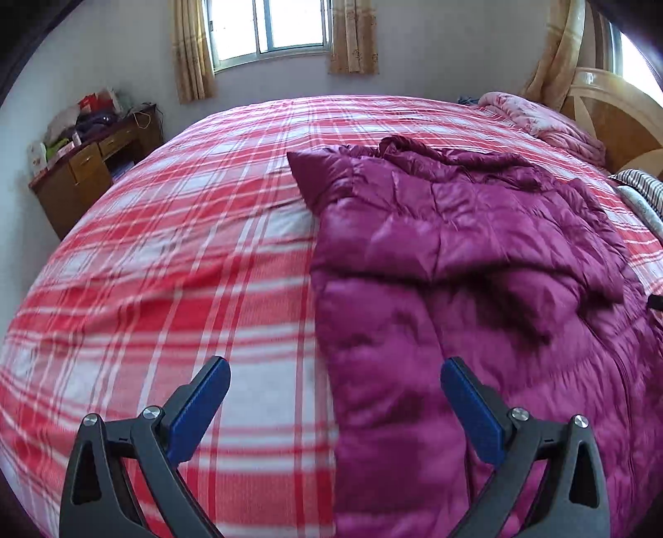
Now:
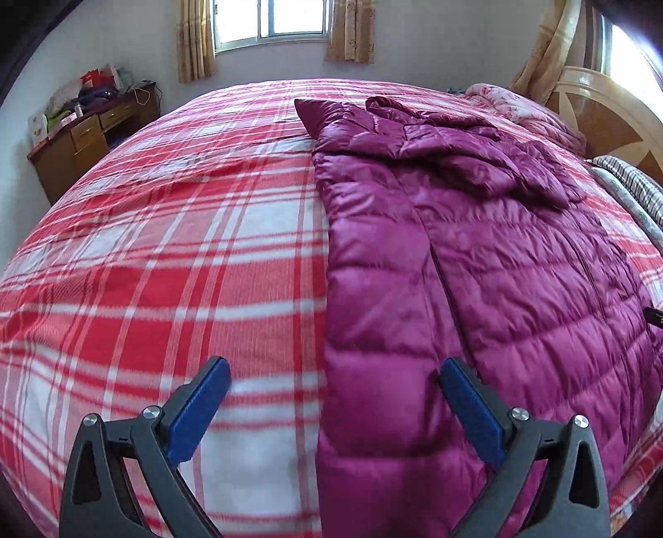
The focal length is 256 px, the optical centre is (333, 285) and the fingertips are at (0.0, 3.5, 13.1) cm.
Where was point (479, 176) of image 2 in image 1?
[543, 316]
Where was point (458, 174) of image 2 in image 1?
[515, 307]
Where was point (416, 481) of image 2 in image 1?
out of view
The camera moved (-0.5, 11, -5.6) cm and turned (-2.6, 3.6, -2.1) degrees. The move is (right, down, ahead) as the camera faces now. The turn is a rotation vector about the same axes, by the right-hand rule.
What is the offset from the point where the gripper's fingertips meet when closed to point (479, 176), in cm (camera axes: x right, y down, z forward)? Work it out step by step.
Match in image 1: (543, 316)
Lens distortion: too large to triangulate
Estimated depth ≈ 17.9 cm
Right of the camera ≈ 12.5 cm
Down from the camera ≈ -9.3 cm
From the fingertips = (right, down, depth) − fingertips = (12.5, -9.3, 17.9) − (0.0, 3.5, 13.1) = (12.5, -12.8, 4.8) cm
Between the fingers? no
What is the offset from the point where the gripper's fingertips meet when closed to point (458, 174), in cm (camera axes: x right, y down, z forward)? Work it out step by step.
Match in image 1: (515, 307)
Lens distortion: too large to triangulate
Estimated depth ≈ 19.1 cm
Right of the camera ≈ 11.0 cm
Down from the camera ≈ -9.7 cm
From the fingertips = (right, down, depth) − fingertips = (11.0, -9.7, 19.1) − (0.0, 3.5, 13.1) = (11.0, -13.2, 6.0) cm
Between the fingers? no
